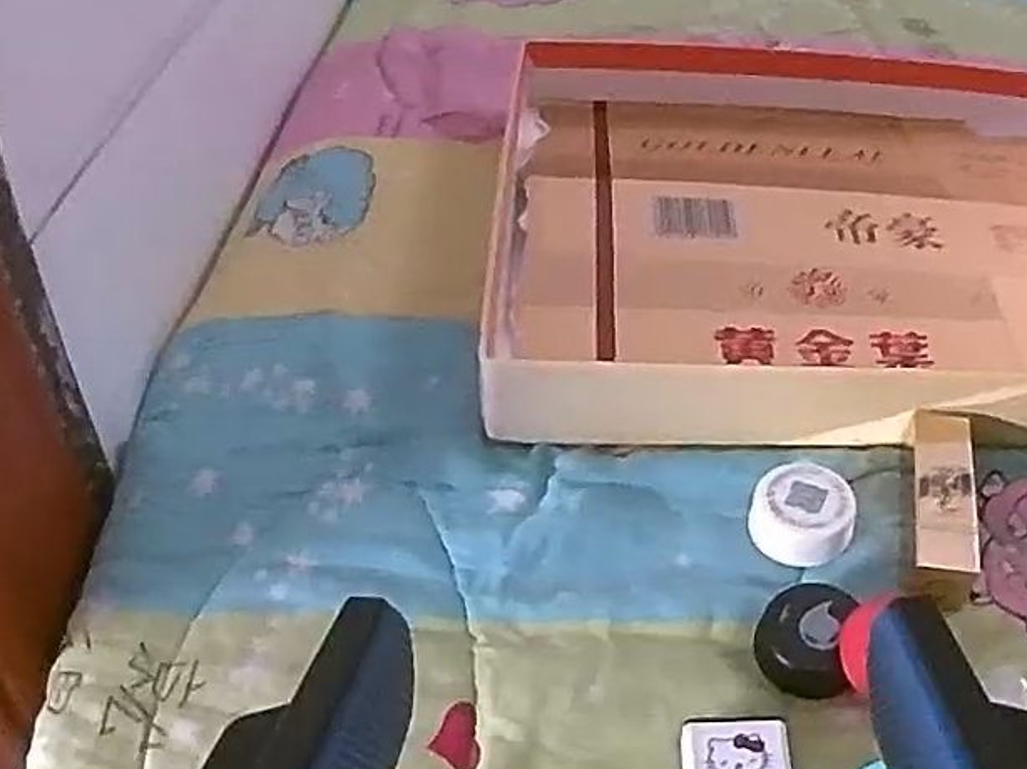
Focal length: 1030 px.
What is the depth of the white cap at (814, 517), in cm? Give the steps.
Real size ≈ 2.9 cm
Endpoints: (752, 505), (855, 526)
Size in pixels = √((855 - 752)² + (526 - 505)²) = 105 px
Distance = focal length · real size / size in pixels = 1030 · 2.9 / 105 = 28.4 cm
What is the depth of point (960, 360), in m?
0.350
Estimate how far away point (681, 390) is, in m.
0.295
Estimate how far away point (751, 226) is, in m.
0.395
